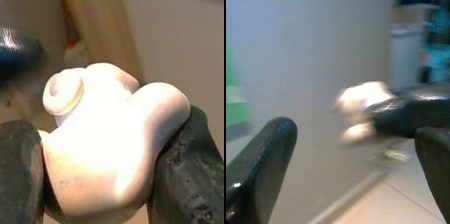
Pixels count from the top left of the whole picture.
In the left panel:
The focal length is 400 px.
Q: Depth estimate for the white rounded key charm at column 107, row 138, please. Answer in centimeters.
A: Roughly 8.6 centimeters.
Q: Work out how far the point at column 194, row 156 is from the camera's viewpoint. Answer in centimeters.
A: Maybe 7.8 centimeters.
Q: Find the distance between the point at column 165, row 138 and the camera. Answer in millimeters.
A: Close to 86 millimeters.
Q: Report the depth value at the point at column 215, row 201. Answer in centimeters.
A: The camera is 6.8 centimeters from the point at column 215, row 201.
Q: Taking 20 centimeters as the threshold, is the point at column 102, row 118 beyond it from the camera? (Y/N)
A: N.
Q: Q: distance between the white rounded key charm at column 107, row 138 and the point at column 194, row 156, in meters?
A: I'd say 0.018 meters.
